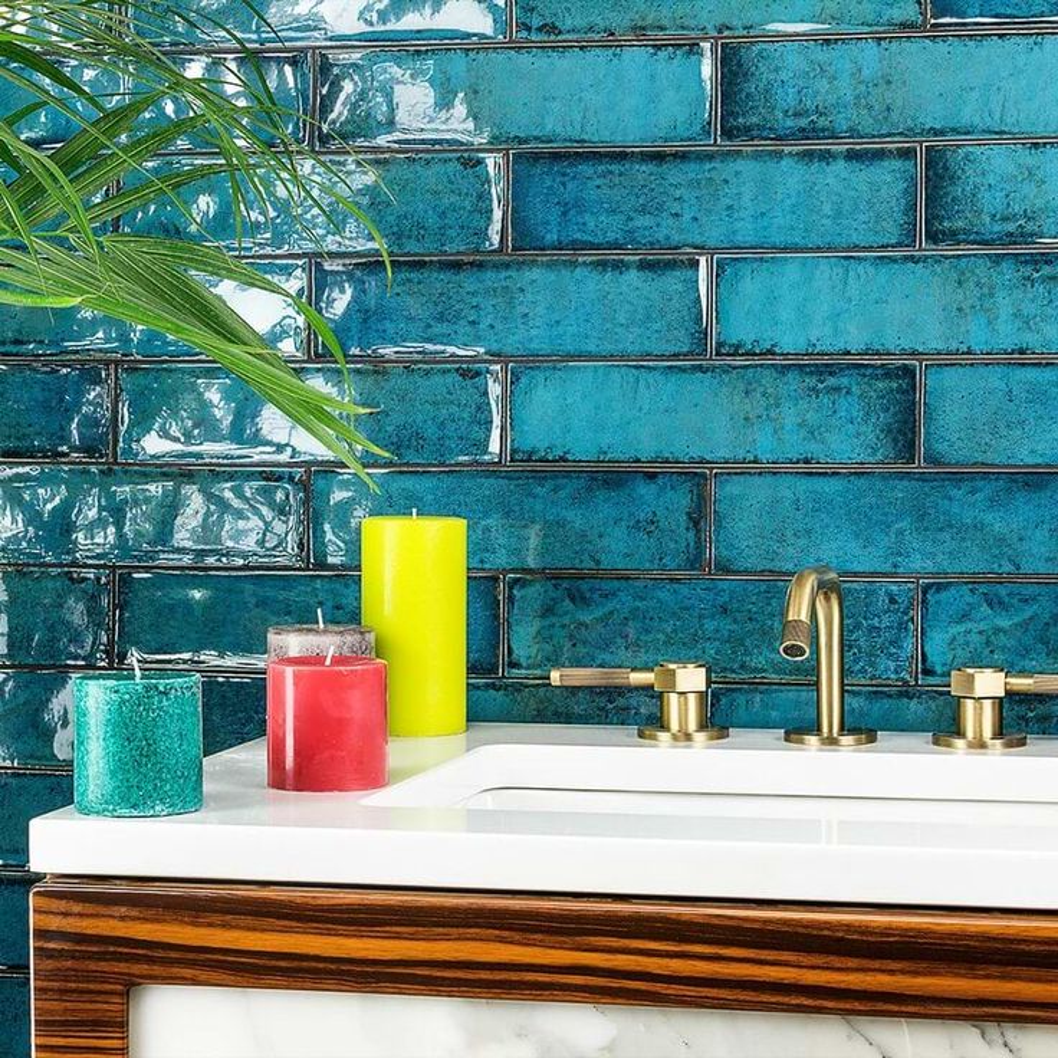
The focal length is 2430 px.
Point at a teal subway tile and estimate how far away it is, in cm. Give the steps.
Location: (715, 199)
Endpoints: (513, 201), (913, 196)
Span in the image = sqrt((913 - 513)^2 + (201 - 196)^2) = 400 px
Actual span: about 29.9 cm
Distance from the camera = focal length * actual span / span in the image = 2430 * 29.9 / 400 = 181.6 cm
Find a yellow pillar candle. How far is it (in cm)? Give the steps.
Location: (419, 617)
Endpoints: (407, 516), (430, 735)
Span in the image = sqrt((430 - 407)^2 + (735 - 516)^2) = 220 px
Actual span: about 15.6 cm
Distance from the camera = focal length * actual span / span in the image = 2430 * 15.6 / 220 = 172.3 cm
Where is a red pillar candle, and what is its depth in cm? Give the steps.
Location: (327, 723)
Endpoints: (325, 659), (328, 791)
Span in the image = sqrt((328 - 325)^2 + (791 - 659)^2) = 132 px
Actual span: about 8.3 cm
Distance from the camera = focal length * actual span / span in the image = 2430 * 8.3 / 132 = 152.8 cm
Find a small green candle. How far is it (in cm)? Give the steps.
Location: (137, 743)
Endpoints: (137, 814), (138, 672)
Span in the image = sqrt((138 - 137)^2 + (814 - 672)^2) = 142 px
Actual span: about 8.4 cm
Distance from the camera = focal length * actual span / span in the image = 2430 * 8.4 / 142 = 143.7 cm
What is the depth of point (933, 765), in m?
1.663
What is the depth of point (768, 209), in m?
1.811
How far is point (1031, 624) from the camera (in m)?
1.788
